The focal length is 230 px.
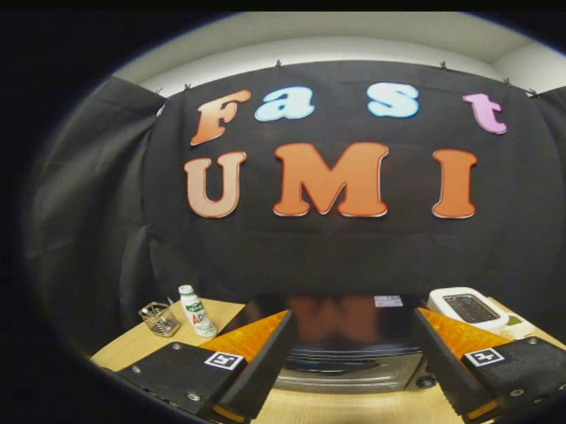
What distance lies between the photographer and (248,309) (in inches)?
15.52

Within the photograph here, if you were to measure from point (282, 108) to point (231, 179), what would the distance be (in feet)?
1.133

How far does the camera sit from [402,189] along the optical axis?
2.111 ft

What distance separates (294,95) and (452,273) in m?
0.937

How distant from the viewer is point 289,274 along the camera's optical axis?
772 millimetres

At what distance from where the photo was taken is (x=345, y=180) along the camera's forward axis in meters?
0.700

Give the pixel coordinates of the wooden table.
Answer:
(334,414)

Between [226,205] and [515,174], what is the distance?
110.0cm

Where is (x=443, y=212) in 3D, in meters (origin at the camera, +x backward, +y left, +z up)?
(-0.601, -0.507, 0.012)

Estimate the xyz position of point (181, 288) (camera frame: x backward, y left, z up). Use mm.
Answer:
(-527, 282, -210)

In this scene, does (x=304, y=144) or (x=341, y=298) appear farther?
(x=304, y=144)

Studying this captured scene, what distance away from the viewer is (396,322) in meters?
0.289

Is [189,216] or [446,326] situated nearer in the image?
[446,326]

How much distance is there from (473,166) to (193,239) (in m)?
1.115

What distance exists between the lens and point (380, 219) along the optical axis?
66.8 cm

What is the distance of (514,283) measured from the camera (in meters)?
0.486

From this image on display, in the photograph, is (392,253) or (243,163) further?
(243,163)

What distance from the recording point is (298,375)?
11.15 inches
